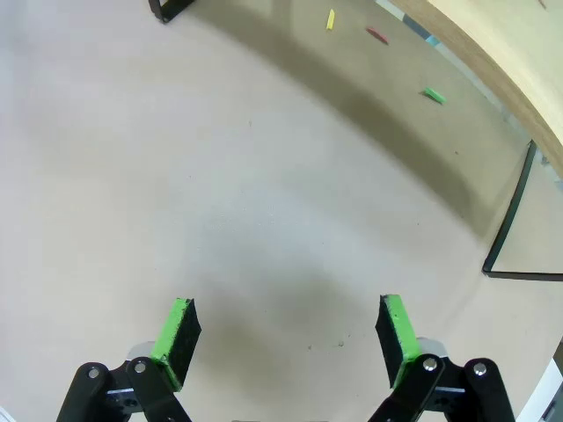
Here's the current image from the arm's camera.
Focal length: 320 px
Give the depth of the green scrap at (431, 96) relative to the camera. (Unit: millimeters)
I'd estimate 276 mm.
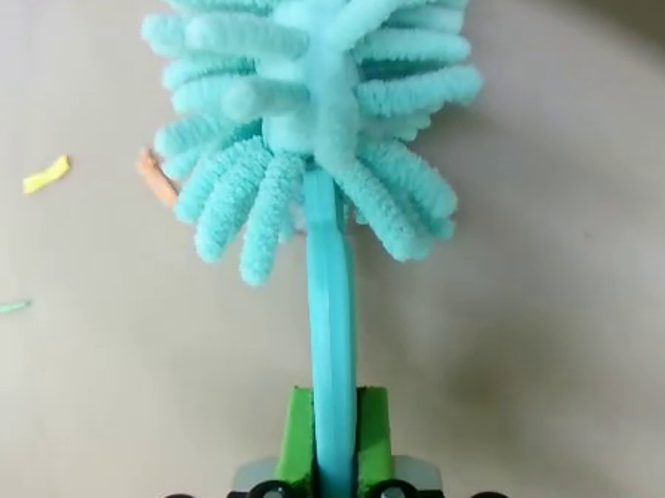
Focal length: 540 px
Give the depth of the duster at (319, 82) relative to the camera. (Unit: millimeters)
I'd estimate 105 mm.
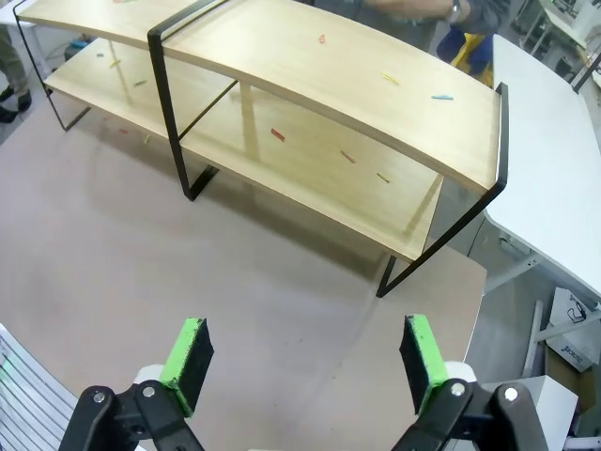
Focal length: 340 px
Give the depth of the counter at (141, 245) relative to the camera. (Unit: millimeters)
I'd estimate 574 mm.
